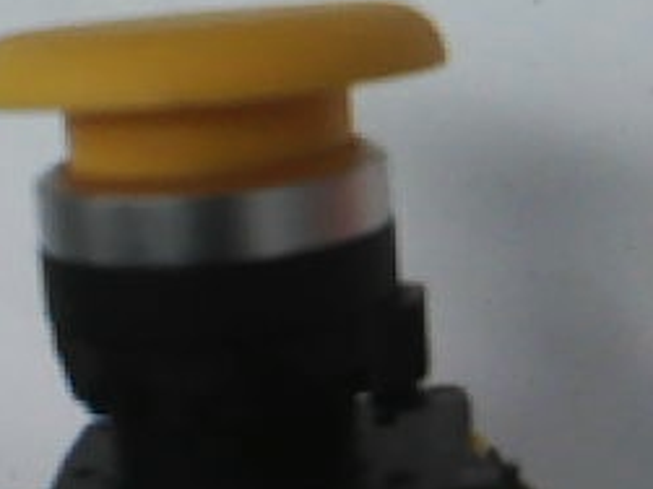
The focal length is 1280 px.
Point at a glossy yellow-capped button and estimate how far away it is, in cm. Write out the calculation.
Pixel: (222, 94)
Endpoints: (197, 13), (213, 182)
Apparent span = √((213 - 197)² + (182 - 13)²) = 170 px
Actual span ≈ 1.2 cm
Depth = focal length · actual span / apparent span = 1280 · 1.2 / 170 = 9.0 cm
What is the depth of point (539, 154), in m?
0.216
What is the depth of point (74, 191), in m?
0.094
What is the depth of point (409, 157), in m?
0.221
